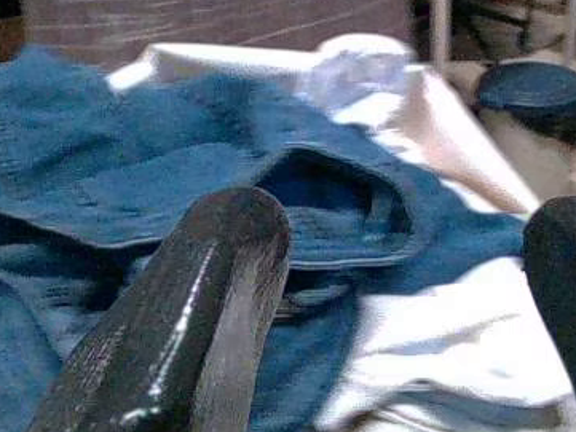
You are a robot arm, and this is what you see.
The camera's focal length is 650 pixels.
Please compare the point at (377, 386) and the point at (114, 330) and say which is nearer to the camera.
The point at (114, 330).
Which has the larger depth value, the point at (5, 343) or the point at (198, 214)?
The point at (5, 343).
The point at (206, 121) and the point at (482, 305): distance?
0.217 m.
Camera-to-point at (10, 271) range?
0.276 m.
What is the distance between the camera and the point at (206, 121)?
0.404 m.
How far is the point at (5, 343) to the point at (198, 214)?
0.179 m.
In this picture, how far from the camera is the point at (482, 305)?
0.254 m.
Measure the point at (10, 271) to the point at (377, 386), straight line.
0.152 m.
